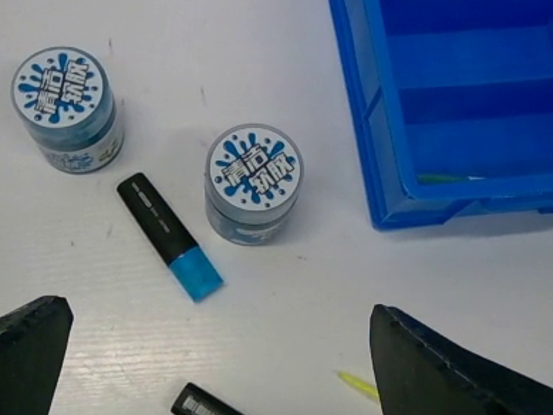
### Depth estimate for pixel x=327, y=184, please. Report lengths in inches. A rough figure will do.
17in

### camera to the bright blue plastic tray at x=349, y=57 distance pls
Report lengths in inches. A rough figure will do.
18in

### Does pixel x=152, y=330 lie farther from the camera than pixel x=390, y=13? Reply YES or NO.
NO

